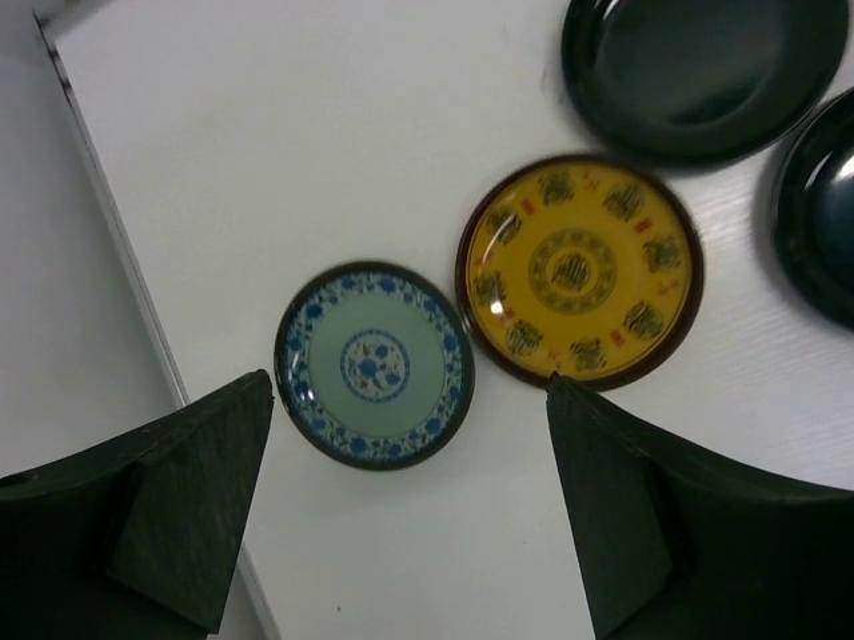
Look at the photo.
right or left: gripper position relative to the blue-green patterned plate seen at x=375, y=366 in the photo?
right
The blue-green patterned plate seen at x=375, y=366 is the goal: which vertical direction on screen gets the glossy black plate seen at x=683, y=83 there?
down
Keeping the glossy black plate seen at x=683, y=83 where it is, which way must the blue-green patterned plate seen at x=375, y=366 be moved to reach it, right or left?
right
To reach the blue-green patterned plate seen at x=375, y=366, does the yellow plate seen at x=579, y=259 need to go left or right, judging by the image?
left
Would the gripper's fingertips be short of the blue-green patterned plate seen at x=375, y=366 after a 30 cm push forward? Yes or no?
no
